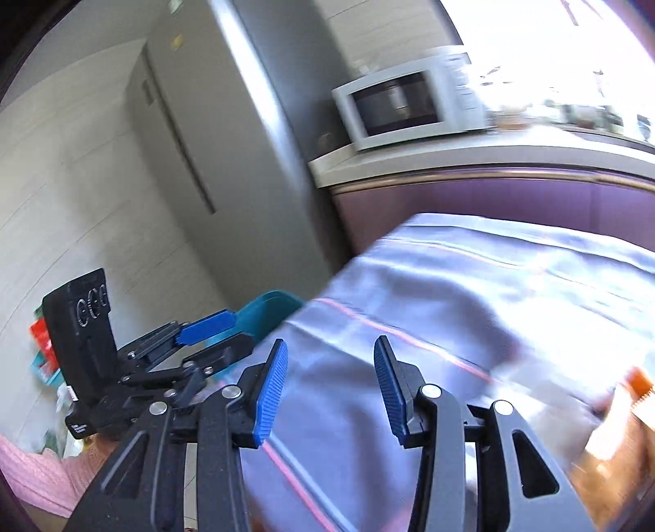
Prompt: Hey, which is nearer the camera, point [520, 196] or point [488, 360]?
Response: point [488, 360]

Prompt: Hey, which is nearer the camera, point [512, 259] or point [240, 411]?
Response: point [240, 411]

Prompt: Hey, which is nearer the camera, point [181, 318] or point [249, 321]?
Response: point [249, 321]

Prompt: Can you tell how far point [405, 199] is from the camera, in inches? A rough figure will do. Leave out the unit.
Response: 24

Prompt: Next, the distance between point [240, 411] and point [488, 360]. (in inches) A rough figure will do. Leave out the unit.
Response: 7

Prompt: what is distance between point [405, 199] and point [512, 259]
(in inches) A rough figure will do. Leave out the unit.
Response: 16

